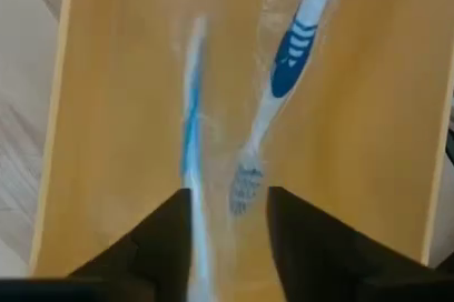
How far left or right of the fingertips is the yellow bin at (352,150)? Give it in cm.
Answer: right 5.8 centimeters
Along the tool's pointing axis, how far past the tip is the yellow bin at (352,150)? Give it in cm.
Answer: about 5.3 centimeters
